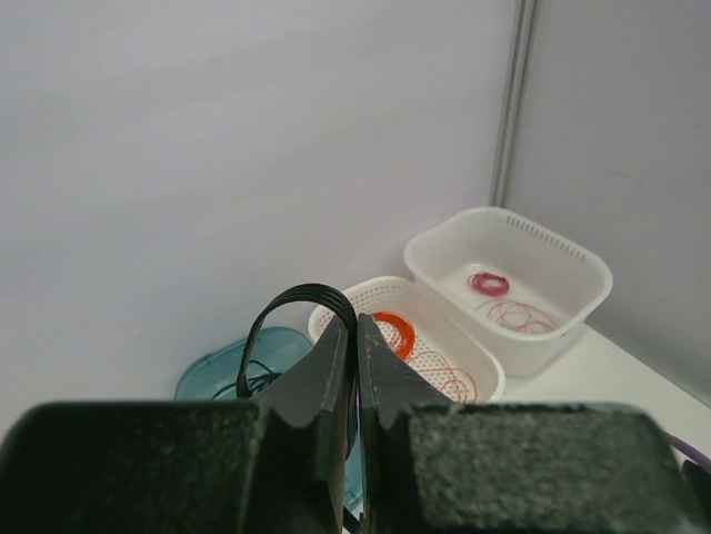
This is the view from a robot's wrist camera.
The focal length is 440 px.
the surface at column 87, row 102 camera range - 49.6 cm
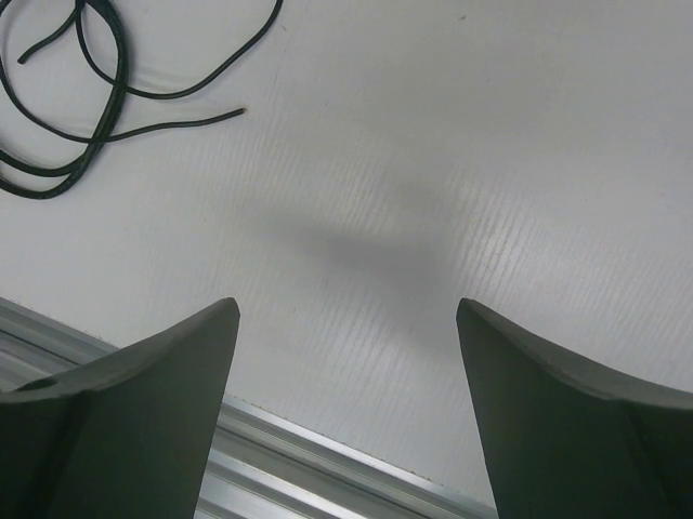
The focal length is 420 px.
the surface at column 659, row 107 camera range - 21.8 cm
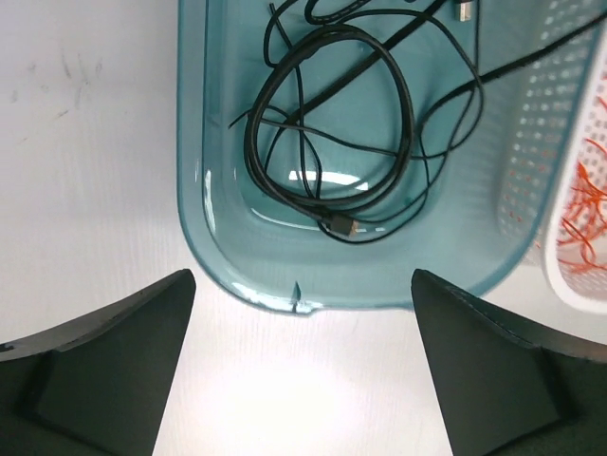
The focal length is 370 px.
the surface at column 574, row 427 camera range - 6.2 cm
